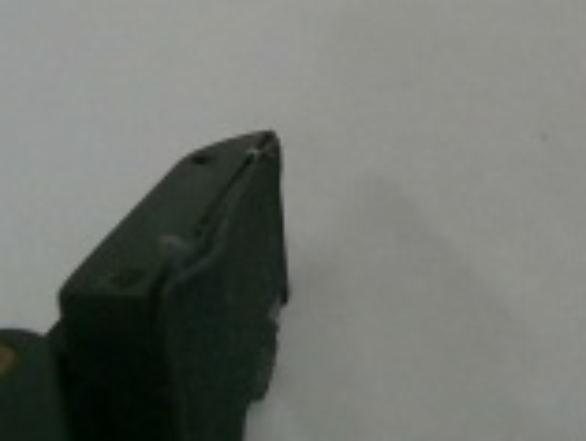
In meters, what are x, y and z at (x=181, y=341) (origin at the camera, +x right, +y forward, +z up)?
(-0.008, 0.070, -0.010)

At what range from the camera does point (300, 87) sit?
0.128 metres

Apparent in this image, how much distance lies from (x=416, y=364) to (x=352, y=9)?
0.060 meters

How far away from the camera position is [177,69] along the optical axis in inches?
5.27

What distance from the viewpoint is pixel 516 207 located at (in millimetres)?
114

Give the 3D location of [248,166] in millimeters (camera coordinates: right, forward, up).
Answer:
(-4, 88, 6)

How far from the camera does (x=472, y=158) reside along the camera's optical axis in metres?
0.118

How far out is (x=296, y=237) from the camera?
0.119m

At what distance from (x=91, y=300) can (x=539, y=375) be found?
61mm

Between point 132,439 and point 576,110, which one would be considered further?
point 576,110

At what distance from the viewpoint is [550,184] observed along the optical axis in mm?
114

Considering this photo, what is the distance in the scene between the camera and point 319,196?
120 millimetres

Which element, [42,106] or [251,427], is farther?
[42,106]

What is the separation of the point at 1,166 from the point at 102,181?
0.016 meters

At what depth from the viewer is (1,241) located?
4.97 inches

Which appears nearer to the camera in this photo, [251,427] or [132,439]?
[132,439]

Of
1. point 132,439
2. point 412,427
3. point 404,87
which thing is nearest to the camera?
point 132,439

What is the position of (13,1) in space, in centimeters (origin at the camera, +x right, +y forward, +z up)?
(-4.5, 14.5, 3.6)

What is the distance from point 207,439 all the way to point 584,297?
5.7 cm

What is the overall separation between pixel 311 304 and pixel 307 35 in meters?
0.045

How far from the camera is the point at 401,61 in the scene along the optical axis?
0.127 m

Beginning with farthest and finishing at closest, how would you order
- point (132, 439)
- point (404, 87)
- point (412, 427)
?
point (404, 87) > point (412, 427) > point (132, 439)
